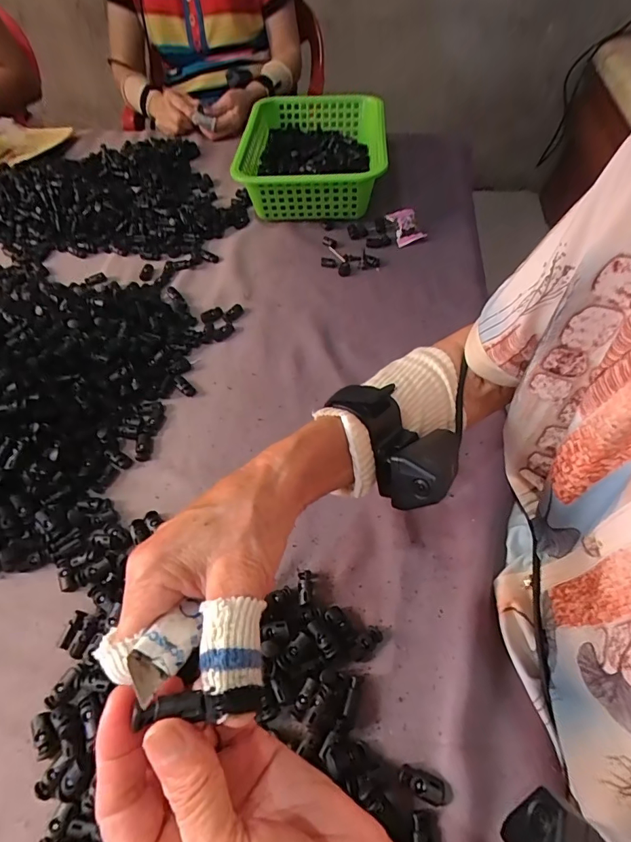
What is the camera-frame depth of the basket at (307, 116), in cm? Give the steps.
Opposite edges: (230, 165), (388, 165)
Physical size parallel to the image plane ≈ 25.7 cm
Size in pixels = 388 - 230 = 158 px
Focal length ≈ 440 px
Depth = focal length · physical size / size in pixels = 440 · 25.7 / 158 = 71.6 cm
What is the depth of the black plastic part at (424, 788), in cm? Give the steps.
Opposite edges: (398, 772), (448, 797)
Physical size parallel to the image plane ≈ 3.6 cm
Size in pixels = √((448 - 398)² + (797 - 772)²) = 56 px
Depth = focal length · physical size / size in pixels = 440 · 3.6 / 56 = 28.3 cm
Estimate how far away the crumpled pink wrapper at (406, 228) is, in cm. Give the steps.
Opposite edges: (397, 210), (412, 244)
Physical size parallel to the image plane ≈ 5.4 cm
Size in pixels = √((412 - 397)² + (244 - 210)²) = 37 px
Depth = focal length · physical size / size in pixels = 440 · 5.4 / 37 = 64.2 cm
